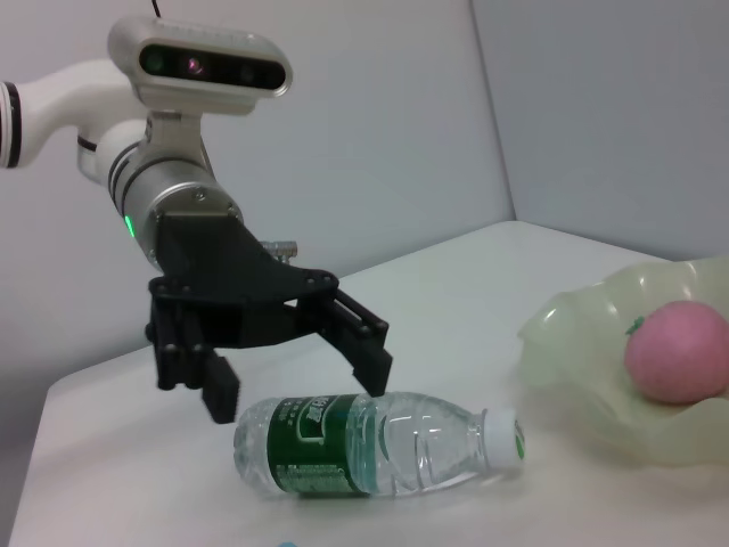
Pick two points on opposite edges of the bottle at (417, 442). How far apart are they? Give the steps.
Real size ≈ 18.1 cm
Edges: (233, 450), (522, 439)
Apparent size = √((522 − 233)² + (450 − 439)²) = 289 px
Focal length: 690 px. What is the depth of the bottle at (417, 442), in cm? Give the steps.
Distance = focal length × real size ÷ apparent size = 690 × 18.1 ÷ 289 = 43.2 cm
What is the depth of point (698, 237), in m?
0.625
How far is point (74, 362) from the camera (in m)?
0.808
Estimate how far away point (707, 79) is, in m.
0.557
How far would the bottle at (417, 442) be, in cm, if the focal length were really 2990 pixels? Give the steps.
Distance = focal length × real size ÷ apparent size = 2990 × 18.1 ÷ 289 = 187.3 cm
